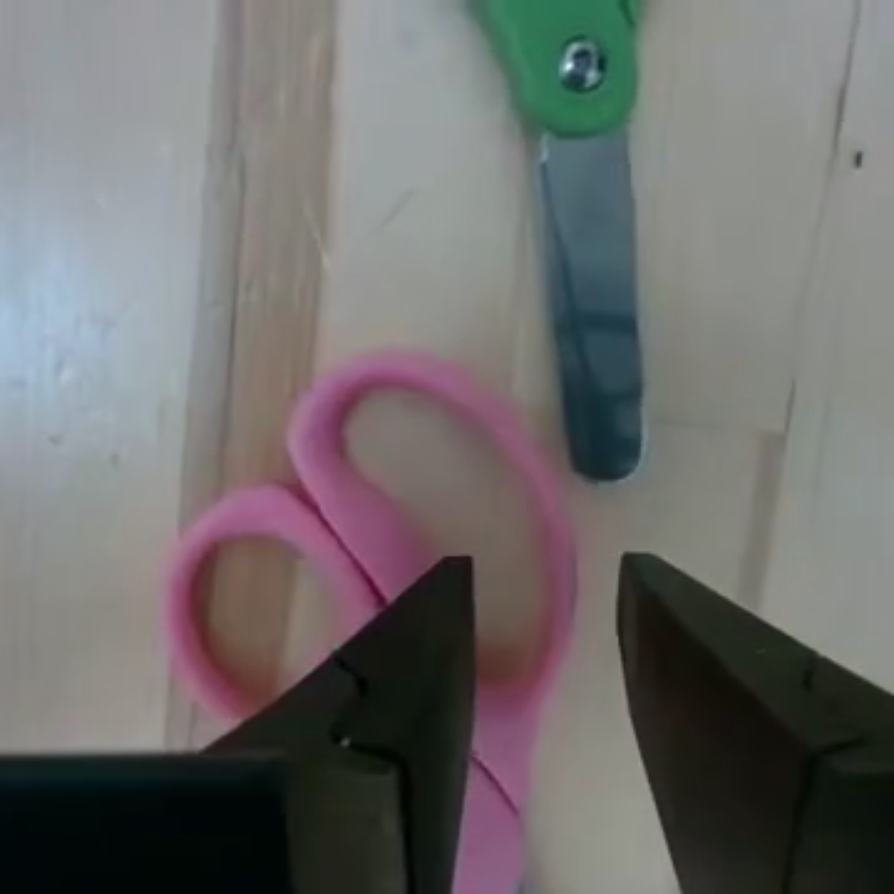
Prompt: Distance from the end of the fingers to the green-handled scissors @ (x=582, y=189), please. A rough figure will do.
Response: roughly 6 centimetres

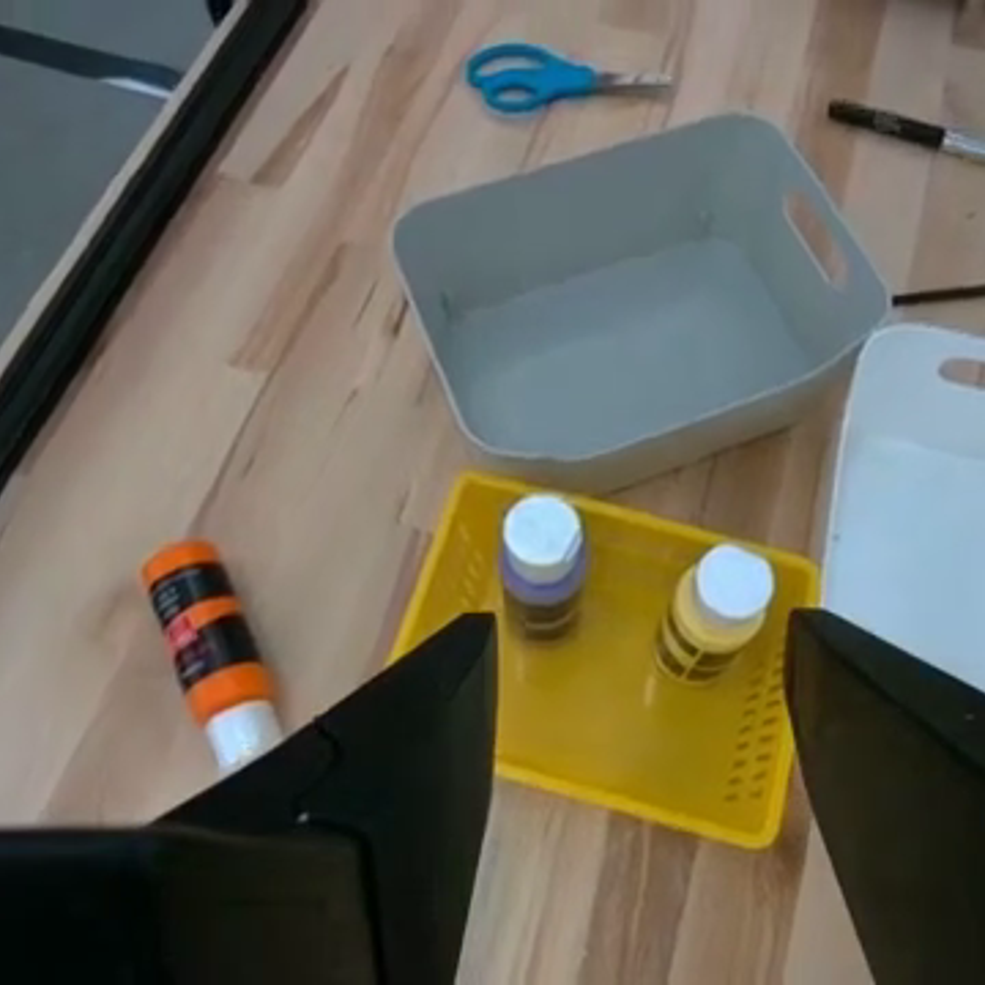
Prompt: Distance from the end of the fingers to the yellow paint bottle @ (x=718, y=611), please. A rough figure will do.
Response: roughly 20 centimetres

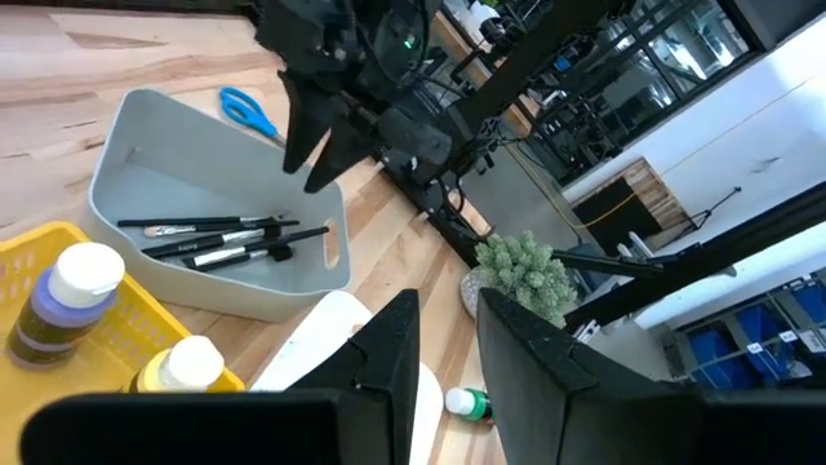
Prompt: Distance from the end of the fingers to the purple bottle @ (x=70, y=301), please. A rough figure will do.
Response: roughly 20 centimetres

